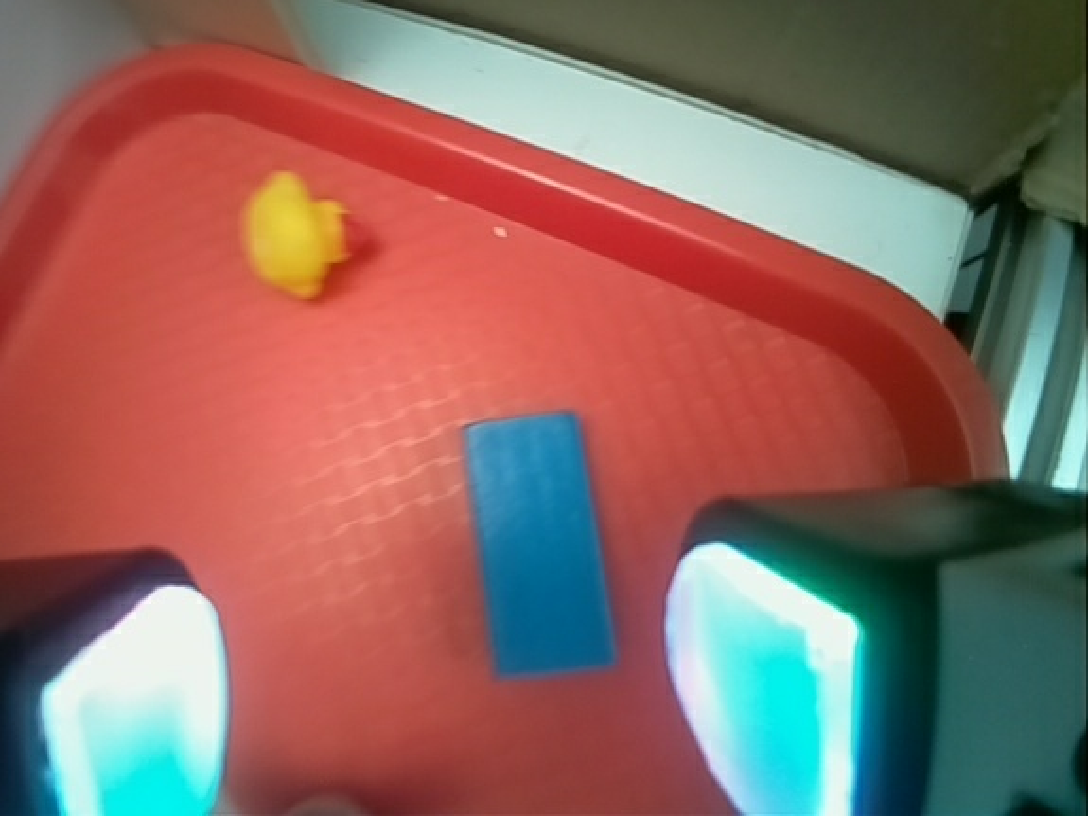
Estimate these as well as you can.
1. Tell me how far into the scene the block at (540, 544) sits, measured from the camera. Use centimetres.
15.2 centimetres
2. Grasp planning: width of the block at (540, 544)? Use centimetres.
3.0 centimetres
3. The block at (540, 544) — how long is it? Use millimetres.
62 millimetres
